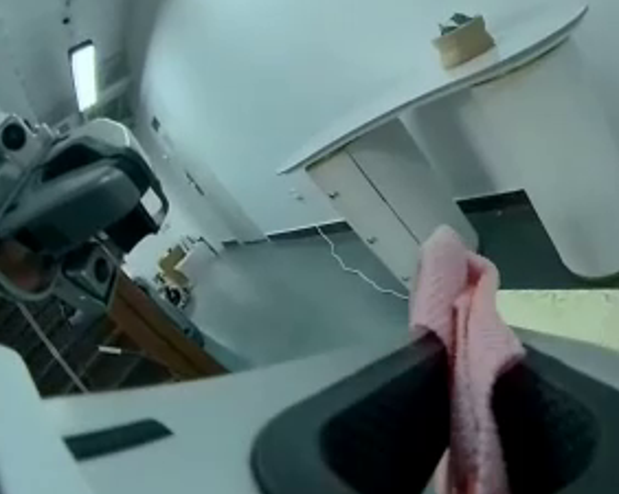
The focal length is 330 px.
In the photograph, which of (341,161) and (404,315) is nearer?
(341,161)

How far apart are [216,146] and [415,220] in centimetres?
241.9

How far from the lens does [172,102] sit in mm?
3202

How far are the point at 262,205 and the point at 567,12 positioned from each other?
2.998 meters

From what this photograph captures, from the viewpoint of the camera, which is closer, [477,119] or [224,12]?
[477,119]

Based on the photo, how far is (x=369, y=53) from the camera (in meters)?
1.267

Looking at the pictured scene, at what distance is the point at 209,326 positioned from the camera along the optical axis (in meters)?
3.139

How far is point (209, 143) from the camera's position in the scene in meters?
3.170

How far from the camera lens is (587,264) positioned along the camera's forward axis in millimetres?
735

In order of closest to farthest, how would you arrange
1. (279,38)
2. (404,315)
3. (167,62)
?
1. (404,315)
2. (279,38)
3. (167,62)

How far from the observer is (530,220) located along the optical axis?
117.7 centimetres

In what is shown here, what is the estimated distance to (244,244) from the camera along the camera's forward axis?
15.214 ft

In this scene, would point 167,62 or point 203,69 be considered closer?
point 203,69

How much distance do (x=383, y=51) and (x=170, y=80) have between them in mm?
2407

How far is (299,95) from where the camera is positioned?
1.793 meters

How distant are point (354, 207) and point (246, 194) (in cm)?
232.0

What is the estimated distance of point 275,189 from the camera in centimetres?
284.7

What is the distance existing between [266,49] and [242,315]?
190.2 cm

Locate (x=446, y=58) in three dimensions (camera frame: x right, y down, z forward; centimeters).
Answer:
(31.7, -47.7, 69.5)

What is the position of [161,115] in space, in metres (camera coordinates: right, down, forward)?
(-1.712, -1.327, 3.677)

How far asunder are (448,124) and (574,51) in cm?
79.7

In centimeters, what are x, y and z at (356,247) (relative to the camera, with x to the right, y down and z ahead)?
(30.1, 0.4, 222.9)

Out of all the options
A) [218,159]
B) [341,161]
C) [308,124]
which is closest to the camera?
[341,161]
